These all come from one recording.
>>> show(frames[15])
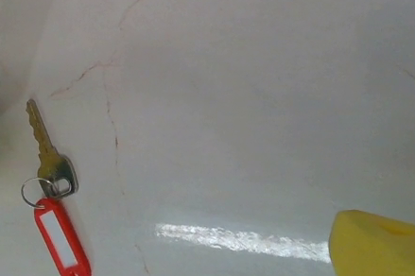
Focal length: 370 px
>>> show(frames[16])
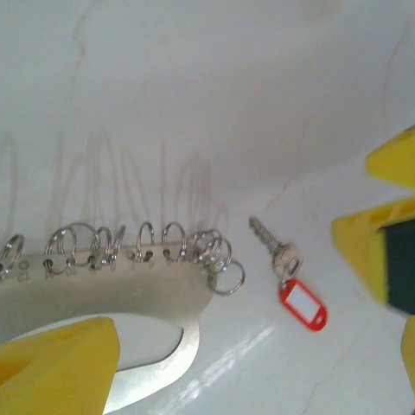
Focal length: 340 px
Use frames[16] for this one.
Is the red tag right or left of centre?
right
